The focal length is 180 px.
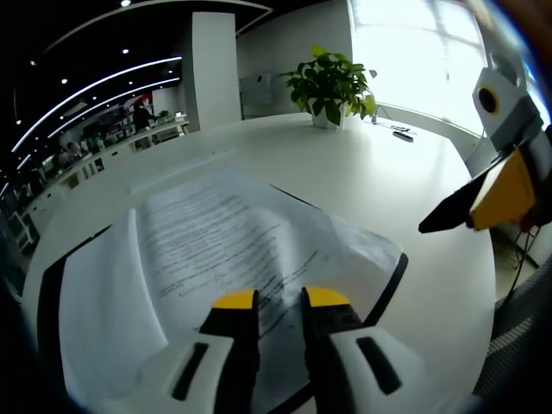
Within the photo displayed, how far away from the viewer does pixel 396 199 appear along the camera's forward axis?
22.7cm

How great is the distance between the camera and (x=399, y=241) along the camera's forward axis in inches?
6.34

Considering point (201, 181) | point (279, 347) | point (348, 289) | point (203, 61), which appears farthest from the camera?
point (203, 61)

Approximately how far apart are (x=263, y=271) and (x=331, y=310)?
0.229ft

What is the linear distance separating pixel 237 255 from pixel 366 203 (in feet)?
0.57

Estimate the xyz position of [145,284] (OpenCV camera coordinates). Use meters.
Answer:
(-0.117, 0.068, 0.118)

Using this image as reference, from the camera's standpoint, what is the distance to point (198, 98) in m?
2.09

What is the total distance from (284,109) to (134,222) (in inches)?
118.48

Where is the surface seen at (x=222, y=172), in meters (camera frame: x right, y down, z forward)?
(-0.101, -0.062, 0.317)

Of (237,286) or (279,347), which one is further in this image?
(237,286)

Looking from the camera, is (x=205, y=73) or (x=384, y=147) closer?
(x=384, y=147)

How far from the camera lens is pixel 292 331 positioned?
9.4 cm

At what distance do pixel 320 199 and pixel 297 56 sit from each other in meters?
2.93

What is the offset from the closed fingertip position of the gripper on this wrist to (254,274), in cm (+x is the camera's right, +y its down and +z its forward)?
(-2.2, -0.6, 1.7)

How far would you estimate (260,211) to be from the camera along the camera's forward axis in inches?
8.04

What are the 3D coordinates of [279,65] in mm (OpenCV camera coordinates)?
(22, -2313, 2328)

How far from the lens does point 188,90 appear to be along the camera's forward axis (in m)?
2.12

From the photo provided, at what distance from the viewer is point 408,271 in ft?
0.42

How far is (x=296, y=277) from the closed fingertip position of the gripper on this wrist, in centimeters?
1.8

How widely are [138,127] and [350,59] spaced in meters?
4.34

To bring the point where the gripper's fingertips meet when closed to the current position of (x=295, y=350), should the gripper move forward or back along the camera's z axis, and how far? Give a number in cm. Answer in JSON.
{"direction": "back", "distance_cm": 3.3}

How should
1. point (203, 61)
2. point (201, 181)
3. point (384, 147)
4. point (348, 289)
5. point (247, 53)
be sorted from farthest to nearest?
point (247, 53)
point (203, 61)
point (384, 147)
point (201, 181)
point (348, 289)

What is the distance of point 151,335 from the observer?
81mm

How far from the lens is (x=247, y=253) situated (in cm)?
15.2

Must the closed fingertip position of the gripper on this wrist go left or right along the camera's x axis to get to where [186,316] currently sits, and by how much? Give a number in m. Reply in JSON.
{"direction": "left", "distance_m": 0.069}

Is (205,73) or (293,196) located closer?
(293,196)

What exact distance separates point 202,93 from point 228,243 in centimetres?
275.8
